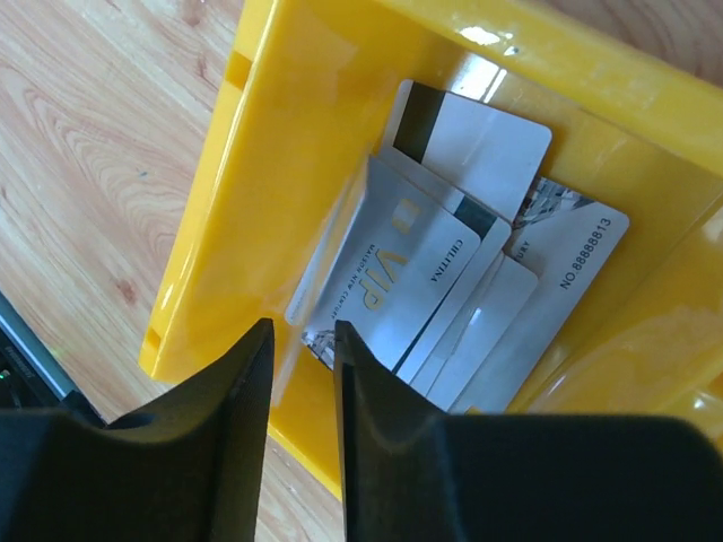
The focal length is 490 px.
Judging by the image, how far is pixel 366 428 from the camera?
7.0cm

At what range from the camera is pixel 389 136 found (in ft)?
0.554

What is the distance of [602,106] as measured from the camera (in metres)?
0.079

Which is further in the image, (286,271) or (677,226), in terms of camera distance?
(286,271)

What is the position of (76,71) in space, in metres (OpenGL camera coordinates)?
(-0.152, 0.106, -0.245)

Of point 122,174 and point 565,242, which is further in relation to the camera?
point 122,174

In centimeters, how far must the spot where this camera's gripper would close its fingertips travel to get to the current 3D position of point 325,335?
5.6

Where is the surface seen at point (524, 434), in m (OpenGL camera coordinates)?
(0.011, -0.011, -0.034)

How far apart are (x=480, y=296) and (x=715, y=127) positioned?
3.92 inches

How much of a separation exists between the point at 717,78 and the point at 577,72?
8.1 centimetres

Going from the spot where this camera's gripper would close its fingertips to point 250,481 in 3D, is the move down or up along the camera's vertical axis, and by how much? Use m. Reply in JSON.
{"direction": "down", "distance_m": 0.027}

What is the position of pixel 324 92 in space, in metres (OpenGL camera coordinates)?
(-0.010, 0.048, -0.128)

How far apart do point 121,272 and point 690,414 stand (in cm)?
27.3

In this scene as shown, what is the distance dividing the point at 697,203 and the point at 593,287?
3.5cm

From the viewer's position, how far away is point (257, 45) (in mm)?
101

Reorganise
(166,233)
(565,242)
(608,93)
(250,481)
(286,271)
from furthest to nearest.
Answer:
(166,233)
(286,271)
(565,242)
(250,481)
(608,93)

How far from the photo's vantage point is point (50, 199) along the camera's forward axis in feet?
0.948

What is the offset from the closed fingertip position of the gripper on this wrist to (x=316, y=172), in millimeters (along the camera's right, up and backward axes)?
(3, 50, -5)

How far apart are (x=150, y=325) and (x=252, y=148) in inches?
2.70

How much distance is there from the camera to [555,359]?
0.547ft

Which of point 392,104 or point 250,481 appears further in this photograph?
point 392,104

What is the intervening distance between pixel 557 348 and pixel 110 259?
0.795 feet

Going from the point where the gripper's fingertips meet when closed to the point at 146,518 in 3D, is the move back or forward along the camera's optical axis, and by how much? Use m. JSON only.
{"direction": "back", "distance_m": 0.097}

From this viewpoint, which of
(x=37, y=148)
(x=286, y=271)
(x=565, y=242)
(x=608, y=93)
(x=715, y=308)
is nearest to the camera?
(x=608, y=93)

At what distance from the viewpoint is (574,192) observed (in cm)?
14.9

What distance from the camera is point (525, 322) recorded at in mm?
164

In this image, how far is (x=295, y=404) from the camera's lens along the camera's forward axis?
195 mm
